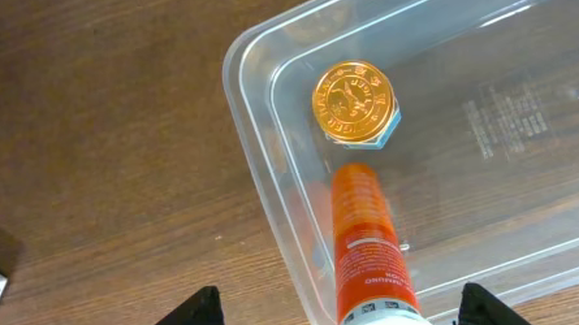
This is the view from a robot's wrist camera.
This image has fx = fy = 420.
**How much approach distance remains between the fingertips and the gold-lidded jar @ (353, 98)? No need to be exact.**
0.12 metres

